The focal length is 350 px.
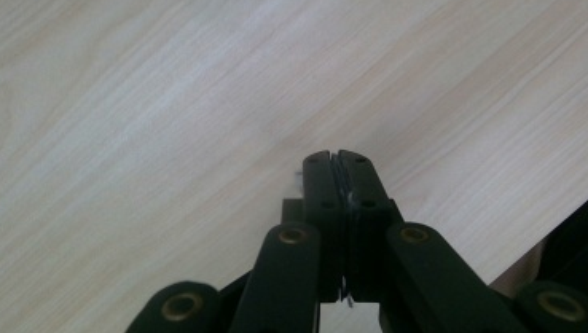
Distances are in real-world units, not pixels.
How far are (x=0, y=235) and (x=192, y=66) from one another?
0.425 ft

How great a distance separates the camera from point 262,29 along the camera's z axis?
175 millimetres

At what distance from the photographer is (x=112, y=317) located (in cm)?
18.9

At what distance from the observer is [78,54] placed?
16.9 cm

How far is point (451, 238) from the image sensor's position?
7.86 inches

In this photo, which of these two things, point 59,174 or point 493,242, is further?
point 493,242

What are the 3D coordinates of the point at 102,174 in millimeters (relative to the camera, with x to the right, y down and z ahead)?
(-98, 4, 178)

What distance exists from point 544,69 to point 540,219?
0.088 meters

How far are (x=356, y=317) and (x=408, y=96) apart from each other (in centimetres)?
12.9

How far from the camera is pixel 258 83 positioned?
17.8cm

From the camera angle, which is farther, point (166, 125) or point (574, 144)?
point (574, 144)

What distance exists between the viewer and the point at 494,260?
8.02 inches

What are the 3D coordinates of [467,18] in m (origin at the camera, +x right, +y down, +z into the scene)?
(0.094, -0.081, 0.183)

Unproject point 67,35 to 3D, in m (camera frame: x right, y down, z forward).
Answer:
(-0.110, -0.064, 0.167)

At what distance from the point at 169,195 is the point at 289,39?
0.102 metres

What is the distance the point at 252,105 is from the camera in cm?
18.0

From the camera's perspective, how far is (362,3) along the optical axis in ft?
0.581

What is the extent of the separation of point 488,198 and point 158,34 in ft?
0.658

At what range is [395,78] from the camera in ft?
0.604

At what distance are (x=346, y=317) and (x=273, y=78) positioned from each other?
14.0cm
